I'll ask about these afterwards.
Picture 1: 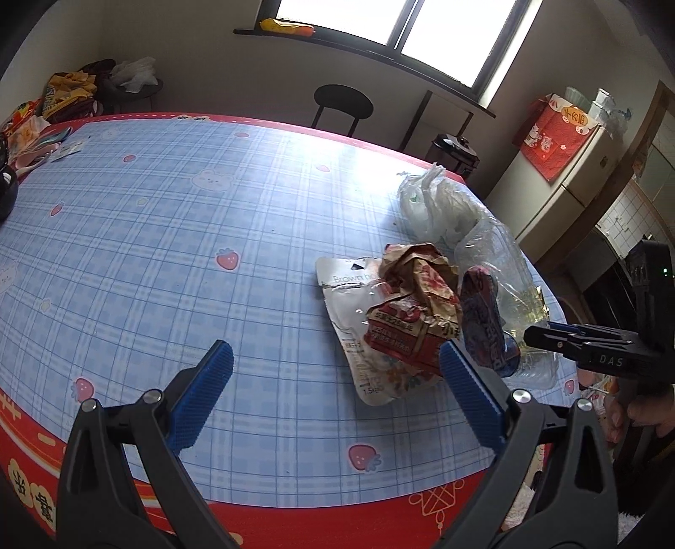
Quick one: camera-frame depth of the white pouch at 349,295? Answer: 266 millimetres.
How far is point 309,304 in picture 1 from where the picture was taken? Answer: 260 millimetres.
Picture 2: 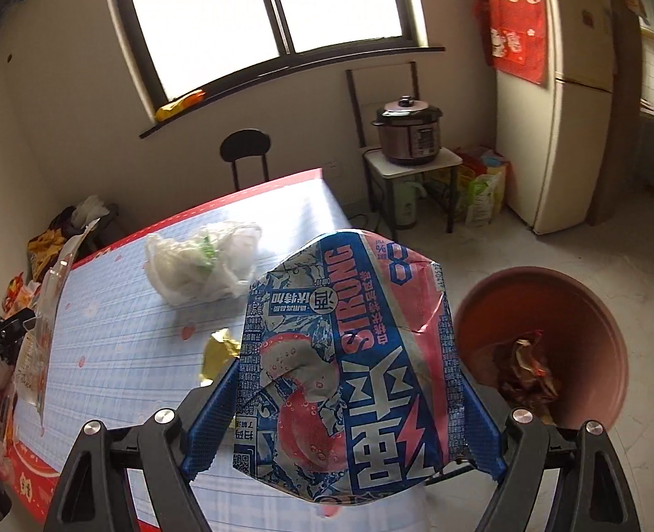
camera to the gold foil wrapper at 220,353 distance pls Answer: 287 millimetres.
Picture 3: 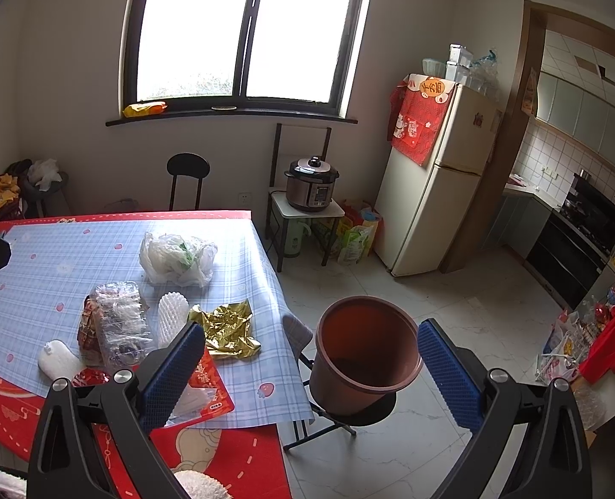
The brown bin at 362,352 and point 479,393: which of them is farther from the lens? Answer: The brown bin at 362,352.
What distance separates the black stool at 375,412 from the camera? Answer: 645 millimetres.
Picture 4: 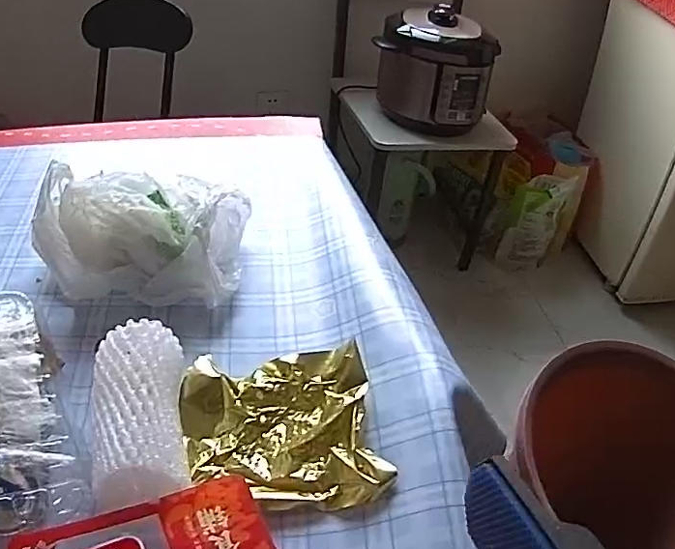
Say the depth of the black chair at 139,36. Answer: 1075 millimetres.
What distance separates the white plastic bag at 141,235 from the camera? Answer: 446 millimetres.
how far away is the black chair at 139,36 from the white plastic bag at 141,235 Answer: 806 millimetres.
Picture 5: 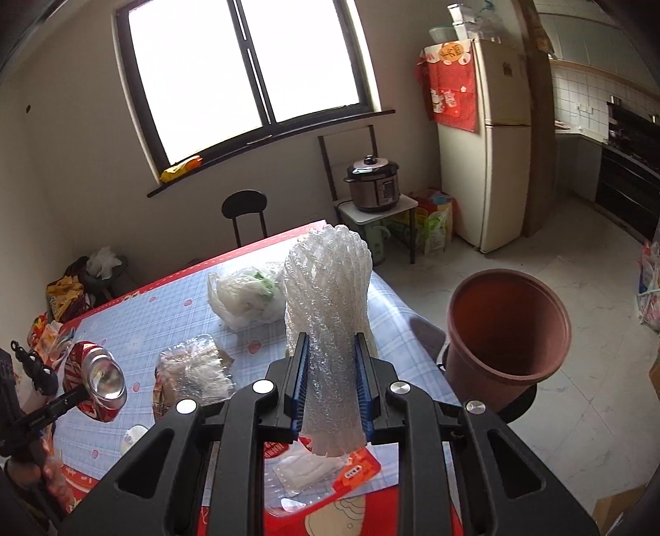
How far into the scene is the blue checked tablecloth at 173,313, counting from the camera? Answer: 546 millimetres.
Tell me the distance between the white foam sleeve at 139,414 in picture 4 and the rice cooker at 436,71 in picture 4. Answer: 1127 millimetres.
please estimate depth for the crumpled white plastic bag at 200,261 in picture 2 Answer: 359 millimetres.
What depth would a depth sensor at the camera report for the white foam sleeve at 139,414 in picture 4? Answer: 317 millimetres.
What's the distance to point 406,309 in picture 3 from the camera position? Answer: 1599 millimetres.
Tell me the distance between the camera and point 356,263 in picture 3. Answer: 1903 millimetres.
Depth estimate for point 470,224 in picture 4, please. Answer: 1669 millimetres.
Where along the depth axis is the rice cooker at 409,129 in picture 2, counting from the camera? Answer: 1005 millimetres.
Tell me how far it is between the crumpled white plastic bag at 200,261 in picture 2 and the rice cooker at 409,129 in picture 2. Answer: 975 millimetres.
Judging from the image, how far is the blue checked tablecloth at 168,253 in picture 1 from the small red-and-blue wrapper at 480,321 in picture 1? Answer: 319 millimetres.
